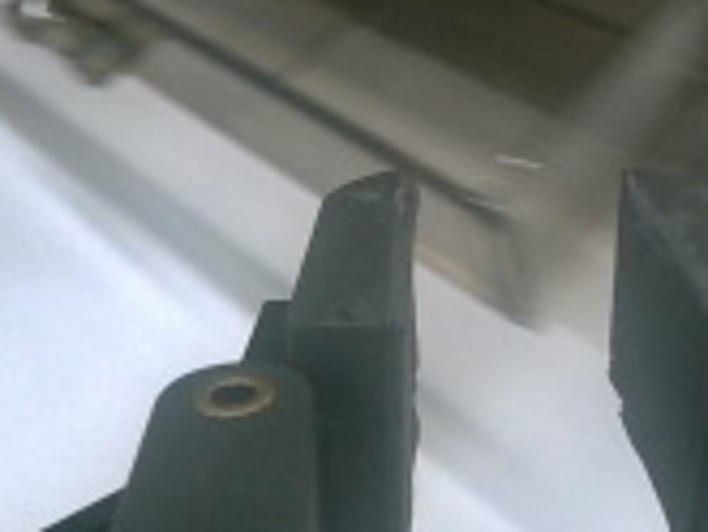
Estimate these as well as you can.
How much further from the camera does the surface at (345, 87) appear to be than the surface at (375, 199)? Around 141 millimetres, I think.
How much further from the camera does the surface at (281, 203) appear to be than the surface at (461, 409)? Around 43 millimetres, I think.
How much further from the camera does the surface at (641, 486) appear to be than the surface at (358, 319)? Around 87 millimetres, I think.
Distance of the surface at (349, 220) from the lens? 95 millimetres, roughly.
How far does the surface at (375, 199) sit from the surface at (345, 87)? Straight line: 146 millimetres.
